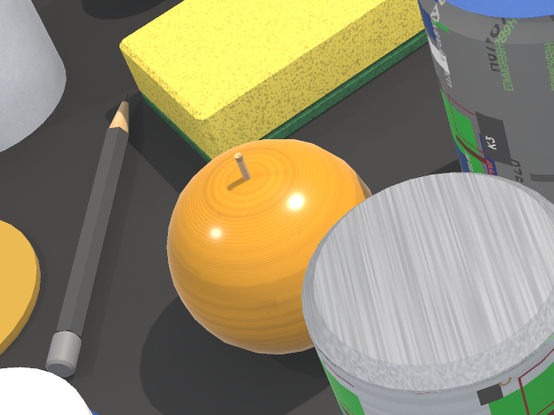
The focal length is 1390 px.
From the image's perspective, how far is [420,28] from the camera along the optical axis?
559mm

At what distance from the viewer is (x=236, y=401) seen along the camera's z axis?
46.8 centimetres

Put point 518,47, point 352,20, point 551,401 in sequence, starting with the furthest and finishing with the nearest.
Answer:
point 352,20
point 518,47
point 551,401

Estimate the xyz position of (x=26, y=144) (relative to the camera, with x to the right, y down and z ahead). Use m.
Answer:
(-0.107, -0.027, 0.593)

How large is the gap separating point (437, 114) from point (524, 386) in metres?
0.240

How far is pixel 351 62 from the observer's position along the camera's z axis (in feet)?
1.800

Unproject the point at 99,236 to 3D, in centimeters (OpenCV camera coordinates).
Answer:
(-6.8, 1.1, 53.1)

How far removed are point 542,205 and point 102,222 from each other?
0.246 metres

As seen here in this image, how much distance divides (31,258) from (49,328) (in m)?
0.035

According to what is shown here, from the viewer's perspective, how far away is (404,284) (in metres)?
0.321

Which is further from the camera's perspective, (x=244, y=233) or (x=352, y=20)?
(x=352, y=20)

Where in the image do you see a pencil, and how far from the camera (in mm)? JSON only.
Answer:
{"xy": [89, 248], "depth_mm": 524}

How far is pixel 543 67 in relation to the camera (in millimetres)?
399

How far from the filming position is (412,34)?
1.833 ft

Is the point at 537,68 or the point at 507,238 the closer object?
the point at 507,238

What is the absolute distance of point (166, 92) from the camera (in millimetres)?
541

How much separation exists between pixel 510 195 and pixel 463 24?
0.292 feet

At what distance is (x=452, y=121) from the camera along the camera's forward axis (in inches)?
17.76
